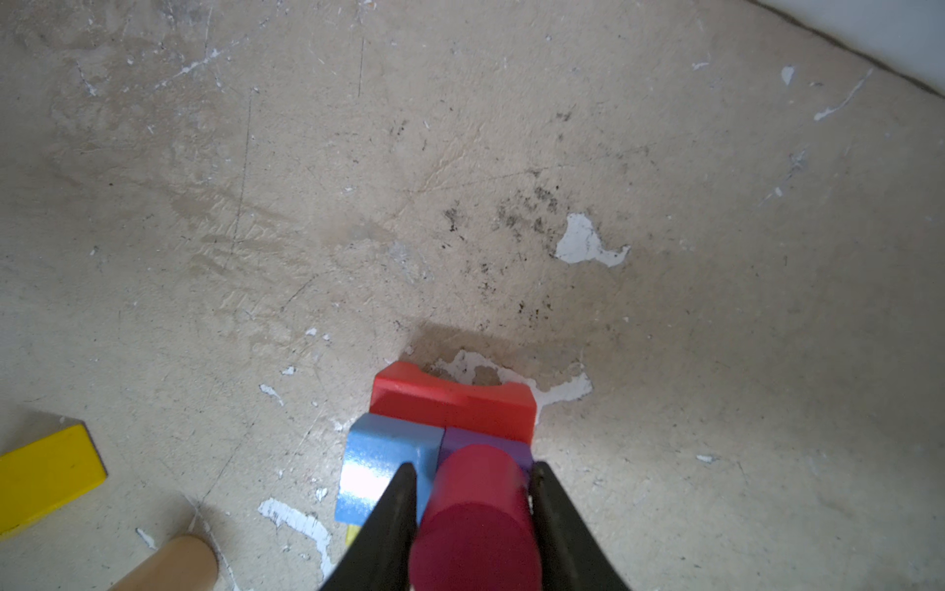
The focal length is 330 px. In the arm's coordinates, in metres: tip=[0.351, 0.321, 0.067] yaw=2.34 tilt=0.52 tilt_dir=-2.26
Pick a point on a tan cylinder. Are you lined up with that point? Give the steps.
Tan cylinder: at (182, 567)
Spot straight below the gripper: (467, 482)
Offset right in the picture ≈ -0.125 m
Offset up in the picture ≈ -0.057 m
Picture right, in the arm's axes = (cos(yaw), sin(yaw)) = (cos(2.34), sin(2.34)) = (-0.696, 0.718)
Picture up, in the arm's axes = (-sin(yaw), cos(yaw)) = (-0.718, -0.696)
Move = offset right · picture right + offset up · picture up = -0.125 · (-0.696, 0.718) + (-0.057) · (-0.718, -0.696) = (0.128, -0.050) m
Goal = tip + move = (0.351, 0.321) + (0.128, -0.050) = (0.479, 0.271) m
Length of the move = √(0.128² + (-0.050)²) = 0.137 m
Lined up (within 0.02 m)? 0.137 ≥ 0.02, so no
